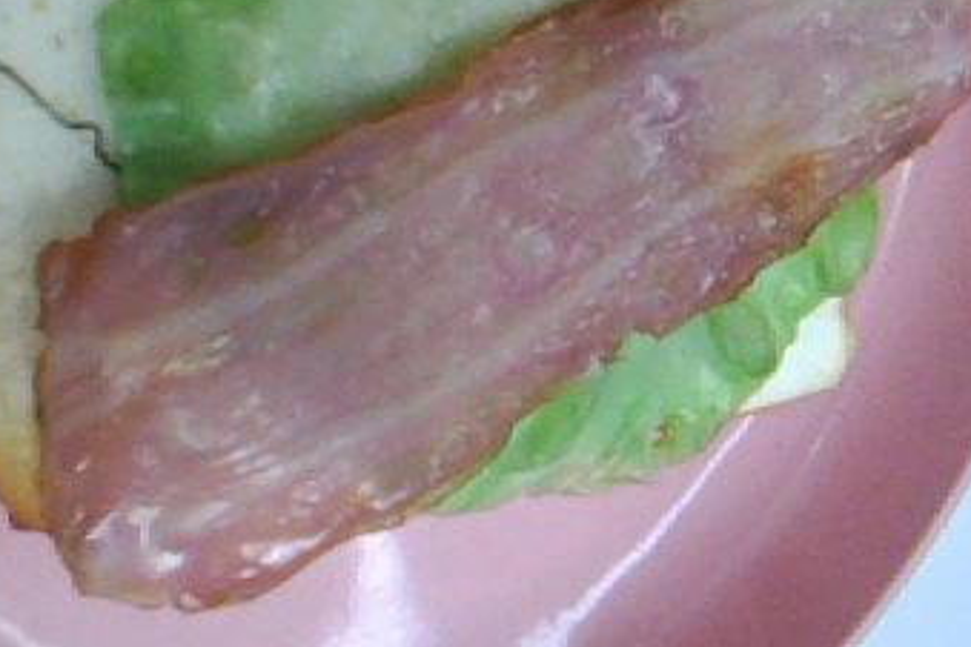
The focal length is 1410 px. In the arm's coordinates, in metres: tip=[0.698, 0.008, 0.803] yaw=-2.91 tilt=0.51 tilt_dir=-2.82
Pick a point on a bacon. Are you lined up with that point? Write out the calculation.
Bacon: pixel (293, 347)
Spot straight below the gripper: (295, 441)
Error right in the image ≈ 0.001 m
Error up in the image ≈ 0.009 m
Image right, in the arm's axes = (cos(yaw), sin(yaw)) = (cos(-2.91), sin(-2.91)) = (-0.973, -0.230)
Image up, in the arm's axes = (-sin(yaw), cos(yaw)) = (0.230, -0.973)
Move = error right × image right + error up × image up = 0.001 × (-0.973, -0.230) + 0.009 × (0.230, -0.973) = (0.001, -0.009) m
Goal = tip + move = (0.698, 0.008) + (0.001, -0.009) = (0.699, -0.001) m
Length of the move = √(0.001² + (-0.009)²) = 0.009 m
Lined up (within 0.02 m)? 0.009 < 0.02, so yes
